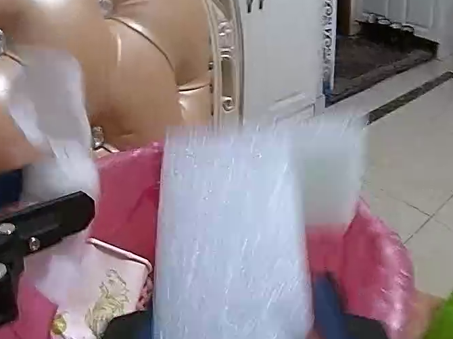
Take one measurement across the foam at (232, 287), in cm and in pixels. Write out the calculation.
Real size ~ 3.6 cm
Endpoints: (154, 287), (310, 287)
Apparent size = 310 - 154 = 156 px
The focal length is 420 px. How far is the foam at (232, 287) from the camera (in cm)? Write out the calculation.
Distance from the camera = focal length * real size / apparent size = 420 * 3.6 / 156 = 9.7 cm
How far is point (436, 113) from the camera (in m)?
2.08
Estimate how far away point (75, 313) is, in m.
0.26
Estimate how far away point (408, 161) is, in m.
1.72
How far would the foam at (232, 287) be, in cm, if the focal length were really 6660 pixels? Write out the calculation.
Distance from the camera = focal length * real size / apparent size = 6660 * 3.6 / 156 = 153.7 cm
